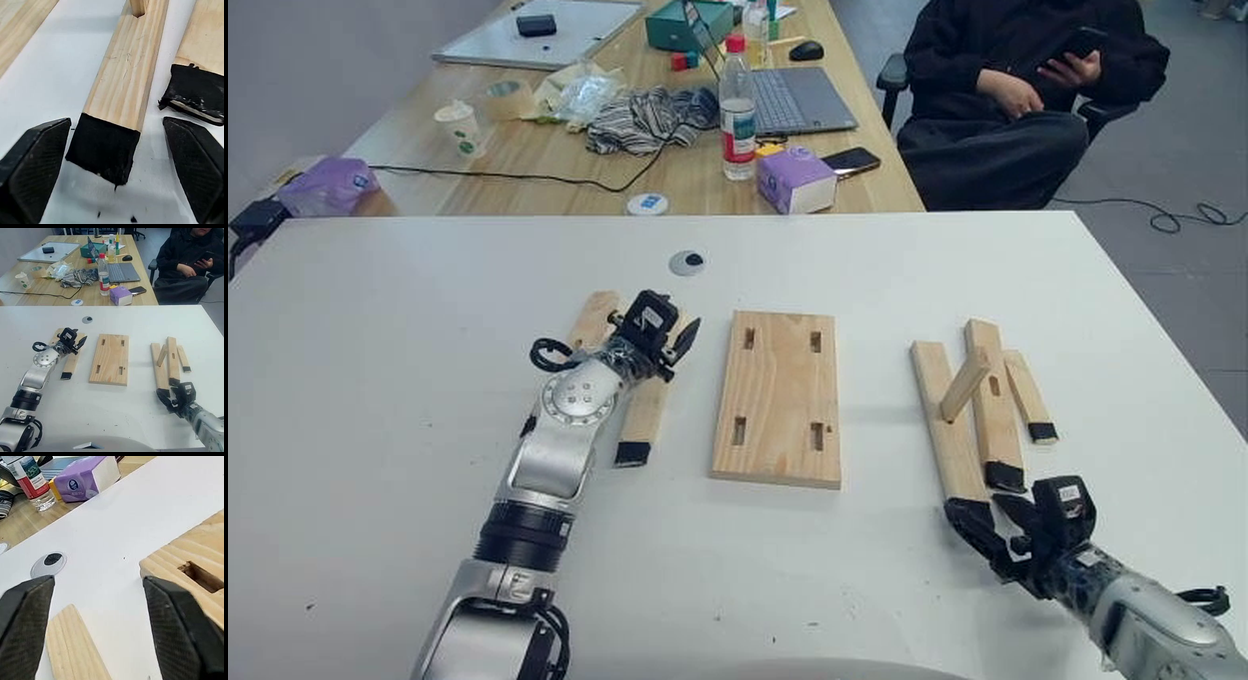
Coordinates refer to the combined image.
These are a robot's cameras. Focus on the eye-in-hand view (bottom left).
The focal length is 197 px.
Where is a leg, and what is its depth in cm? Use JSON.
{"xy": [78, 658], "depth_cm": 15.1}
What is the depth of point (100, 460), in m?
0.406
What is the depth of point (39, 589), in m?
0.081
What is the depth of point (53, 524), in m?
0.370
